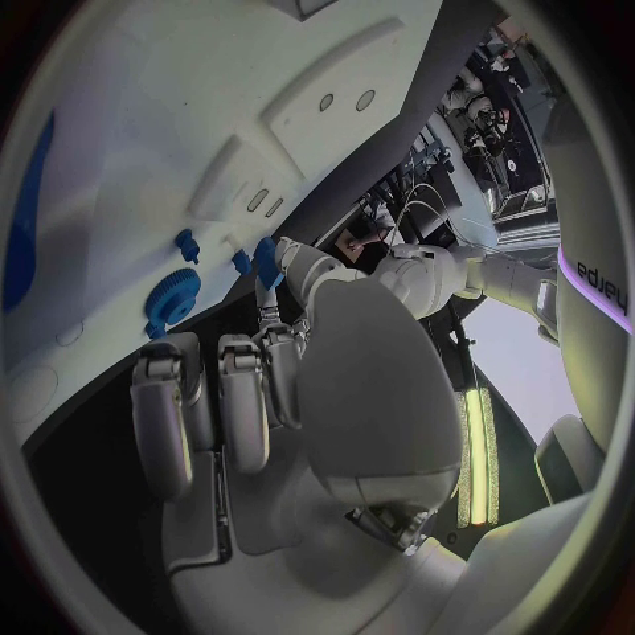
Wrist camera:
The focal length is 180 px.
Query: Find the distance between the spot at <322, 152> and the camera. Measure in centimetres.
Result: 14.5 cm
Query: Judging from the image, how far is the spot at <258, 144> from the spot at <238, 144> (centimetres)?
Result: 2.4 cm
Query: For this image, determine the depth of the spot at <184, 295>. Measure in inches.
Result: 5.6 in
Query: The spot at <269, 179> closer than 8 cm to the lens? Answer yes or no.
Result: no
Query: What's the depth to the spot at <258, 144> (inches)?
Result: 3.8 in
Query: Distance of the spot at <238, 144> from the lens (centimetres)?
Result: 7.8 cm
